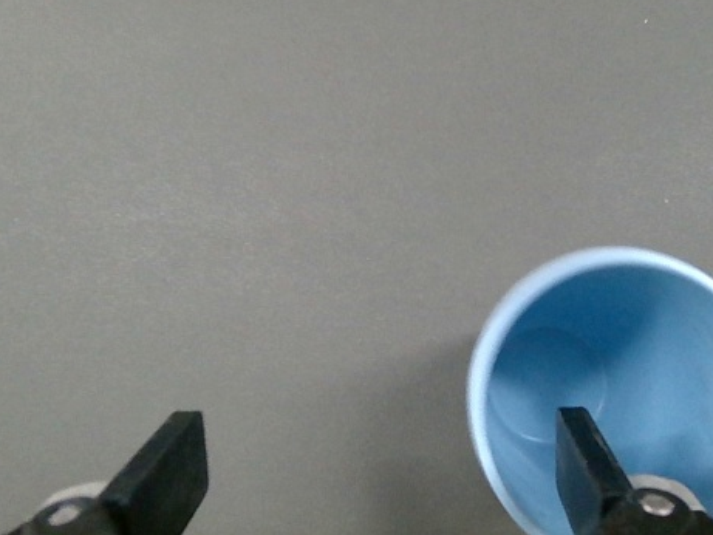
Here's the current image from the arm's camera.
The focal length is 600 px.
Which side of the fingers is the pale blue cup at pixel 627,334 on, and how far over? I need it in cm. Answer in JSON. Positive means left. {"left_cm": -8.8}
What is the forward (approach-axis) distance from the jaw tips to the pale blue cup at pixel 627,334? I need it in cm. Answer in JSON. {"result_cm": 6.3}
